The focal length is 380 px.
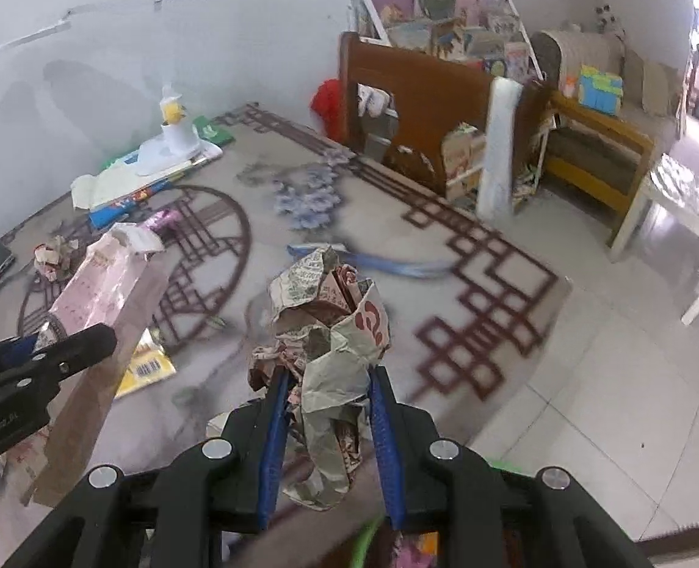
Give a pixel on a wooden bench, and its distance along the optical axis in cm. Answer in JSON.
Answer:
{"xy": [425, 120], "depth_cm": 56.9}

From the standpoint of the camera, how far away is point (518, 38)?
1258mm

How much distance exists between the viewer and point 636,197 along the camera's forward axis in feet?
3.936

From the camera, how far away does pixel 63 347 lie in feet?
0.452

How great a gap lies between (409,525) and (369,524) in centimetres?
31.8

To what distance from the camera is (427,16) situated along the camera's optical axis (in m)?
1.005

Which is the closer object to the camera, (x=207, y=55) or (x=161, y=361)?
(x=161, y=361)

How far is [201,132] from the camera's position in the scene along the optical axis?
0.776m

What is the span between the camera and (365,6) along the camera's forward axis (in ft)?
2.854

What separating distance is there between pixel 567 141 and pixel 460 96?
1.443 metres

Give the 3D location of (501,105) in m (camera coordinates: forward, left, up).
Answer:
(0.427, -0.203, 0.234)

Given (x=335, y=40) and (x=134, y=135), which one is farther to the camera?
(x=335, y=40)

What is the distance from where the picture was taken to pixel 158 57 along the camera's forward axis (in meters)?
0.692

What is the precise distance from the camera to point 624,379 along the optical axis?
1.060 metres

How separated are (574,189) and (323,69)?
5.151 feet

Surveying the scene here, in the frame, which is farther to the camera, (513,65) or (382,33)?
(513,65)

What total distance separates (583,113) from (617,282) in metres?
0.750

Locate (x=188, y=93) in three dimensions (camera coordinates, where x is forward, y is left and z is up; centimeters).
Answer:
(80.3, 40.1, 48.8)
